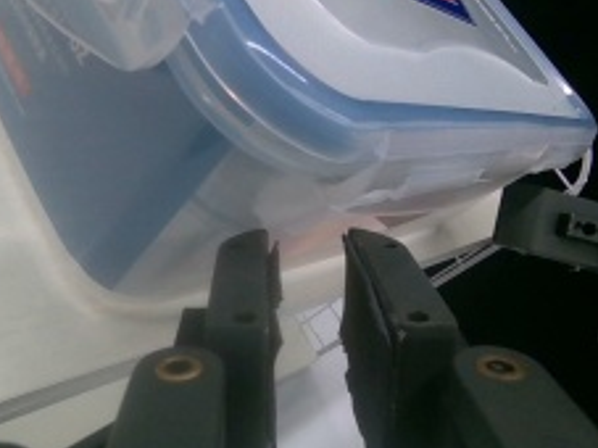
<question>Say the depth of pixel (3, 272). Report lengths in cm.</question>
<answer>30.2cm.</answer>
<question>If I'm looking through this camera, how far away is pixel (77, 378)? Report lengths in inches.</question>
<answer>11.8in.</answer>
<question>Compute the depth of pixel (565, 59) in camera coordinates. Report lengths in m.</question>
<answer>1.138m.</answer>
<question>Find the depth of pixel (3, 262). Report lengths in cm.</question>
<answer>30.6cm.</answer>
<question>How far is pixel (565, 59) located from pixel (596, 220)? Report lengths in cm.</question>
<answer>104.4cm.</answer>
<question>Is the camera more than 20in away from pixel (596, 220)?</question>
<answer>No.</answer>
